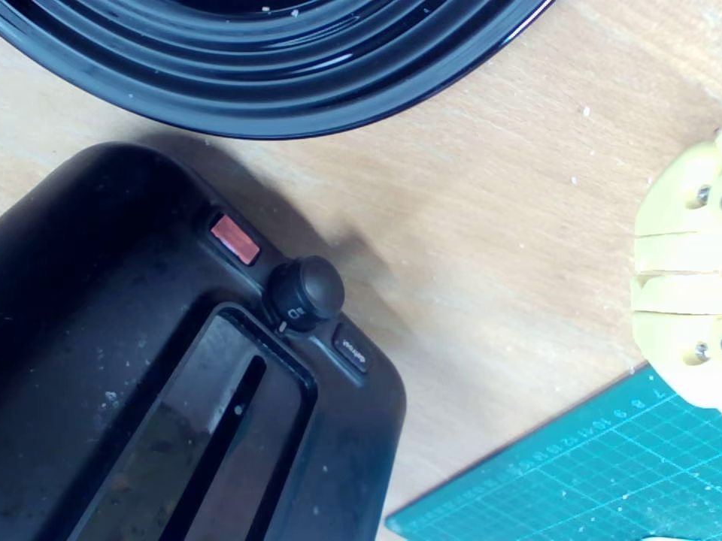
Of point 233,505 and the round knob @ 304,293, which sits deeper in the scene?
Answer: The round knob @ 304,293.
In the actual world, the round knob @ 304,293 is how far from the reddish button @ 235,240?
Answer: Approximately 45 mm.
Please determine whether the reddish button @ 235,240 is closer to the camera than point 474,30.
Answer: No.
Give the range difference of point 508,334 relative to point 392,92.
Answer: Approximately 107 mm.
Find the depth of point 487,104.
Answer: Approximately 264 mm.
From this vantage point, how far off is point 330,499?
Answer: Approximately 270 mm.
